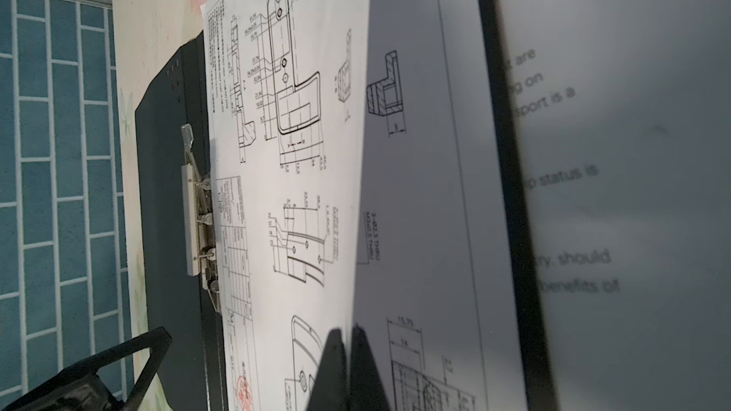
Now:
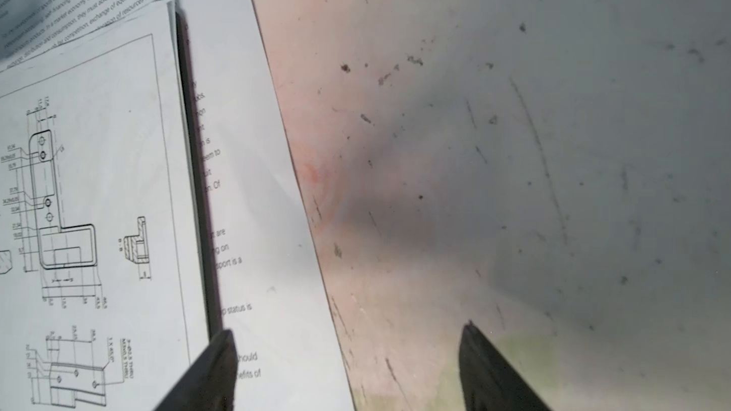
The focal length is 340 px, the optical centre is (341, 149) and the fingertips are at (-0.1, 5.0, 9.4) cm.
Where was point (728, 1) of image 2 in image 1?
out of view
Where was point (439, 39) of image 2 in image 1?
out of view
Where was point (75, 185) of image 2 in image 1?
[307, 32]
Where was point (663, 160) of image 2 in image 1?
out of view
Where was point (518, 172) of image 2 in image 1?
out of view
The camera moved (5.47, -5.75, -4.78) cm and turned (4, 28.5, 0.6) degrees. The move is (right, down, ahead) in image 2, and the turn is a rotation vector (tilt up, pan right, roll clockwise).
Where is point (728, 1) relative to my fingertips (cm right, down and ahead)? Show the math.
Same point in image 1: out of view, so can't triangulate
Estimated depth ≈ 9.2 cm
Right of the camera ≈ 10.5 cm
Down from the camera ≈ -3.8 cm
From the fingertips = (right, down, depth) - fingertips = (10.5, -3.8, 9.2) - (-0.1, 5.0, 9.4) = (10.6, -8.8, -0.2) cm
Between the fingers? no
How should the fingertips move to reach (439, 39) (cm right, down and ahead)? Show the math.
Same point in image 1: out of view, so can't triangulate
Estimated depth ≈ 11.9 cm
Right of the camera ≈ 3.5 cm
Down from the camera ≈ -3.6 cm
From the fingertips = (right, down, depth) - fingertips = (3.5, -3.6, 11.9) - (-0.1, 5.0, 9.4) = (3.6, -8.6, 2.5) cm
Between the fingers? no
